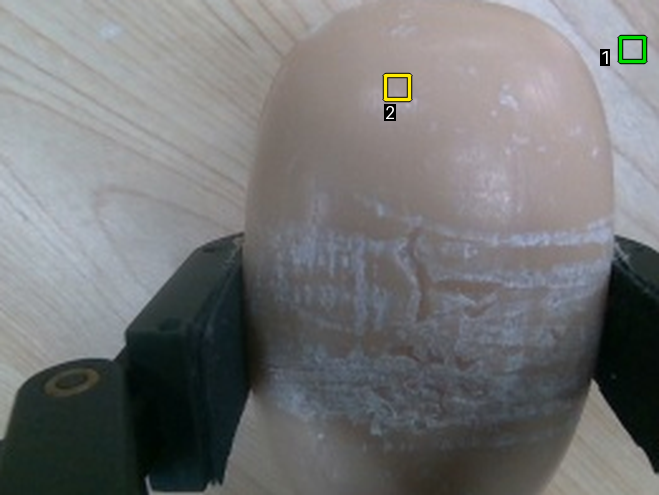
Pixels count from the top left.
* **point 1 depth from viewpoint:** 10.7 cm.
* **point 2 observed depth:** 6.3 cm.
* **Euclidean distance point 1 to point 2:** 7.4 cm.
